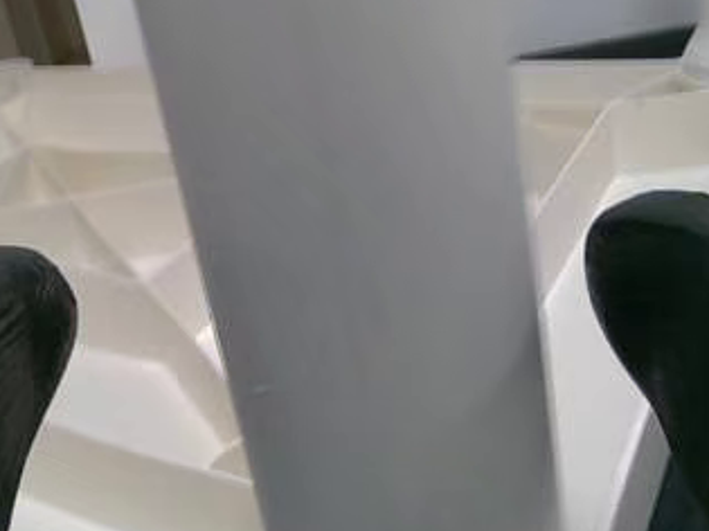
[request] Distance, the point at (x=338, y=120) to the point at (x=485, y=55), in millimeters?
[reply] Approx. 18 millimetres.
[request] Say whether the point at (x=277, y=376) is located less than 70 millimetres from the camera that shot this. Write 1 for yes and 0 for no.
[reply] 0
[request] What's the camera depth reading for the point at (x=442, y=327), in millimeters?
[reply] Approx. 87 millimetres.
